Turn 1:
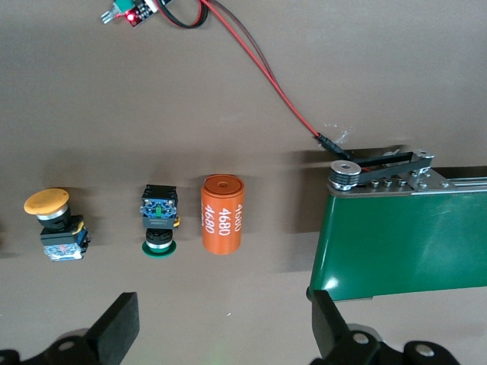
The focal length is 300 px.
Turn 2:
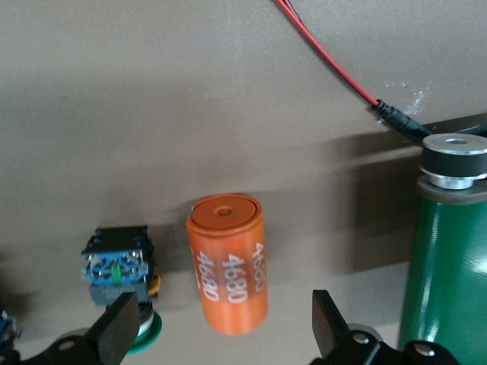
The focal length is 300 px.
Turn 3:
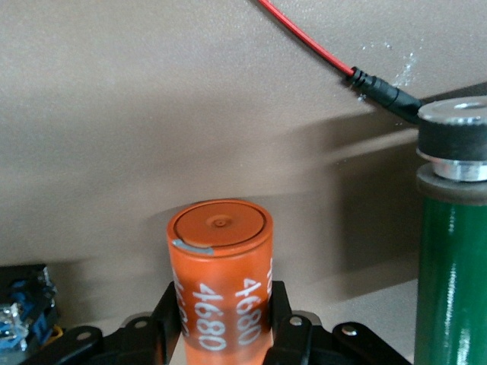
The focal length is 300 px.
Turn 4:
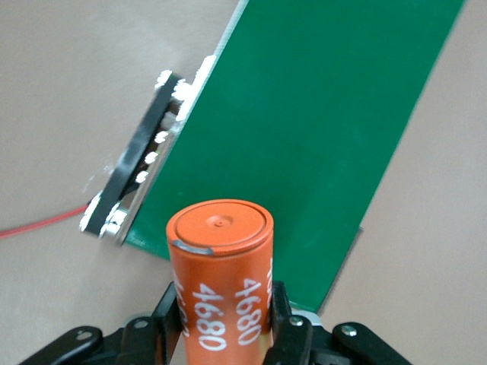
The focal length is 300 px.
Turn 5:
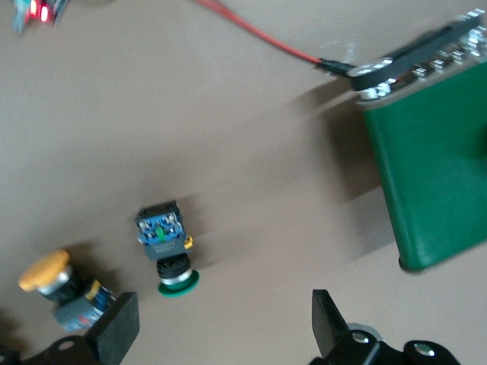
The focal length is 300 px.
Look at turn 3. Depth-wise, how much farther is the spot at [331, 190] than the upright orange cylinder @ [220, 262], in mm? About 44 mm.
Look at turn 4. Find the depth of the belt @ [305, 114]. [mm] About 204 mm.
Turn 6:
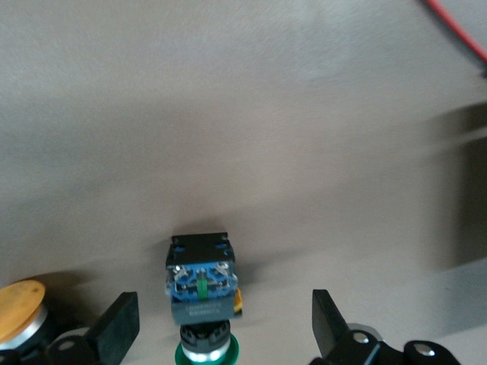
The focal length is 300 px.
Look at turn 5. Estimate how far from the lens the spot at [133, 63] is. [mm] About 224 mm.
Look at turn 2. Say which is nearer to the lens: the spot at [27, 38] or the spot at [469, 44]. The spot at [27, 38].
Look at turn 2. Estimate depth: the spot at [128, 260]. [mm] About 171 mm.
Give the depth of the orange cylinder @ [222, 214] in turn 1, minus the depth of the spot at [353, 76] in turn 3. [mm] 171 mm.
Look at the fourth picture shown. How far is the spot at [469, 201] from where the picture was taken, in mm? About 337 mm.
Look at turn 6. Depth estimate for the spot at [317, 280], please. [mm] About 198 mm.
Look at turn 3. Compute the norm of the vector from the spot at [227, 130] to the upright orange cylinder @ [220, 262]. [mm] About 59 mm.
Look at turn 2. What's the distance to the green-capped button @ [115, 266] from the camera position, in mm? About 170 mm.
